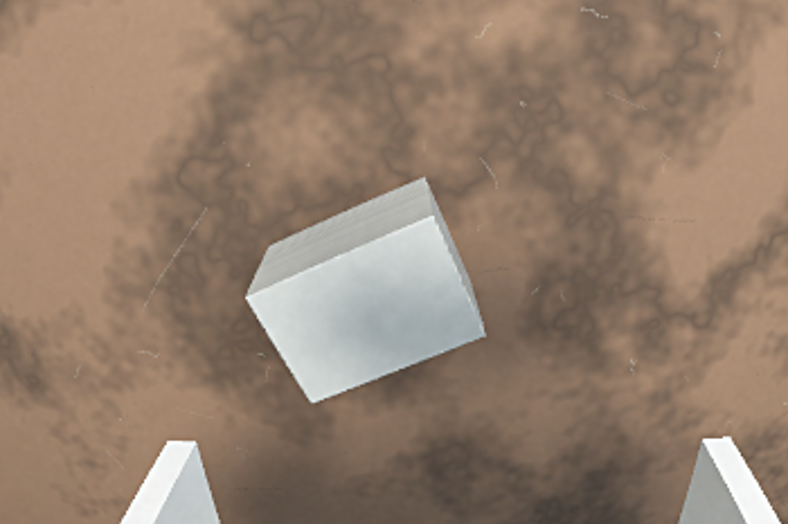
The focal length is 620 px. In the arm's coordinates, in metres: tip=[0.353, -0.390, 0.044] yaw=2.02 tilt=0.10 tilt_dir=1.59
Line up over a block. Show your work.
Block: at (365, 293)
Spot straight below the gripper: (423, 297)
Error right in the picture ≈ -0.016 m
Error up in the picture ≈ 0.002 m
Picture right, in the arm's axes = (cos(yaw), sin(yaw)) = (cos(2.02), sin(2.02)) = (-0.434, 0.901)
Picture up, in the arm's axes = (-sin(yaw), cos(yaw)) = (-0.901, -0.434)
Move = error right · picture right + error up · picture up = -0.016 · (-0.434, 0.901) + 0.002 · (-0.901, -0.434) = (0.005, -0.015) m
Goal = tip + move = (0.353, -0.390) + (0.005, -0.015) = (0.358, -0.405) m
Distance to move = √(0.005² + (-0.015)²) = 0.016 m
Lined up before the move (within 0.02 m)? 0.016 < 0.02, so yes
